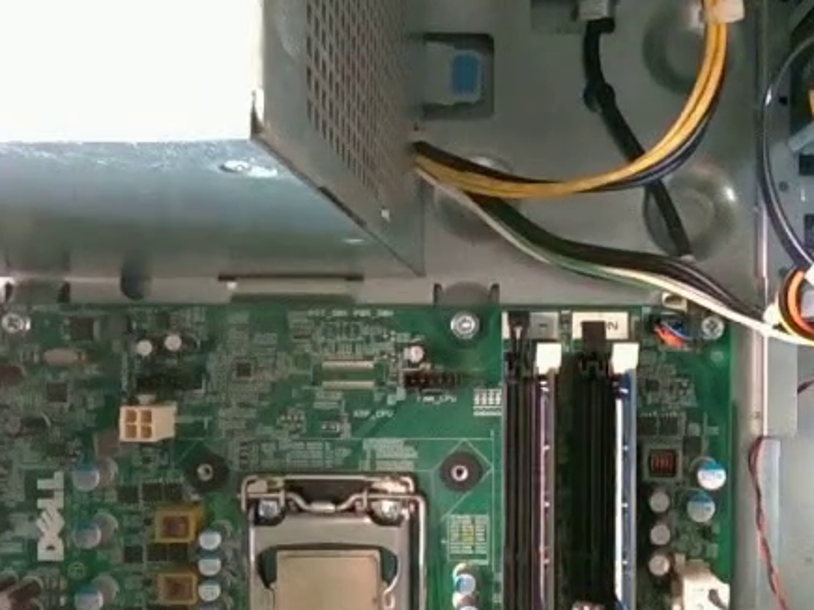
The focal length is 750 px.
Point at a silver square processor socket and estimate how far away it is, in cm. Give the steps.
Pixel: (326, 590)
Opposite edges: (272, 606), (380, 606)
Apparent size = 380 - 272 = 108 px
Physical size ≈ 3.2 cm
Distance = focal length × physical size / apparent size = 750 × 3.2 / 108 = 22.2 cm
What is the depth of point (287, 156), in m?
0.087
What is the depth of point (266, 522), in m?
0.216
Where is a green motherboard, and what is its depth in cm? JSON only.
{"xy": [152, 599], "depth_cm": 21.9}
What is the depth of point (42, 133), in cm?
7.7
